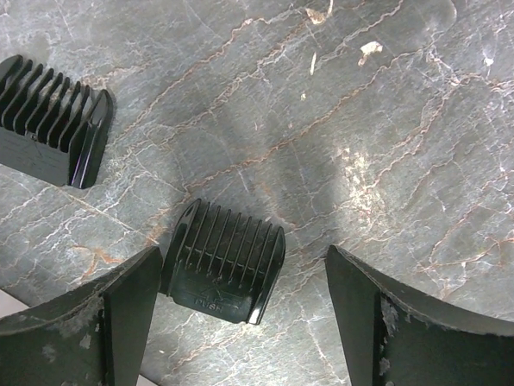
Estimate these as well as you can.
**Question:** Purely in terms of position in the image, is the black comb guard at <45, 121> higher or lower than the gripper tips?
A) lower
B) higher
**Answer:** B) higher

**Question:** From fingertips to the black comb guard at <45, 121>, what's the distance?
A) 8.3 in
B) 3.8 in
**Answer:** B) 3.8 in

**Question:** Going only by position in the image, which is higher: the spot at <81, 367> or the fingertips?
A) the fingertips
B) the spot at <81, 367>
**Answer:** A) the fingertips

